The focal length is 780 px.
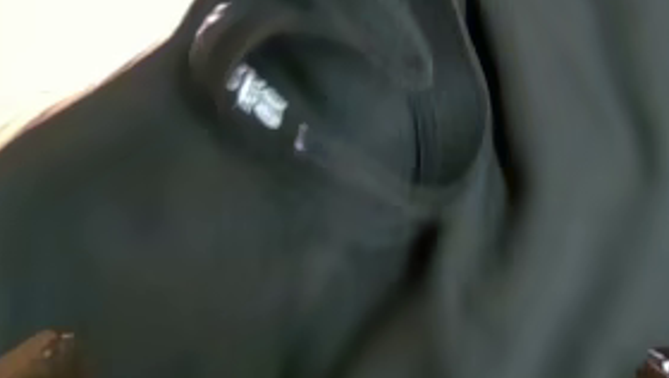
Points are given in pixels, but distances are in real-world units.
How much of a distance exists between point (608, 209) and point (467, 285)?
0.048m

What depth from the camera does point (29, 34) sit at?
204 mm

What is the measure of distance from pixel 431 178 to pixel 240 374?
0.239ft

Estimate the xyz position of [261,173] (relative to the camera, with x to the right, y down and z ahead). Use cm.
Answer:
(-1.9, -0.5, 21.1)

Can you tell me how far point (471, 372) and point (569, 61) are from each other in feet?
0.306

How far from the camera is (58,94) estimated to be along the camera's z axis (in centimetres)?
20.4

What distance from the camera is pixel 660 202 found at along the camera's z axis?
0.227m

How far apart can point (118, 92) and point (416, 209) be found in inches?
3.41

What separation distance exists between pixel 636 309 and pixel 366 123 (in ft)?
0.311

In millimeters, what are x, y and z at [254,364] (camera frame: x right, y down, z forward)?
(-21, 45, 210)

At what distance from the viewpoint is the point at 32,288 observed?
0.203 m

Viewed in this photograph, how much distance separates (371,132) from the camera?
0.216m

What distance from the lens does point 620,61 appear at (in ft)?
0.743

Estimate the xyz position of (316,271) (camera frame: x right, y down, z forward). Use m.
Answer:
(-0.005, 0.022, 0.213)

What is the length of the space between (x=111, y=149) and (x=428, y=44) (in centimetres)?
9.2

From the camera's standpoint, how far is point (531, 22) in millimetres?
223

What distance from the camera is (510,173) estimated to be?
0.222 metres

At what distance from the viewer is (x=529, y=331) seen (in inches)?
8.68
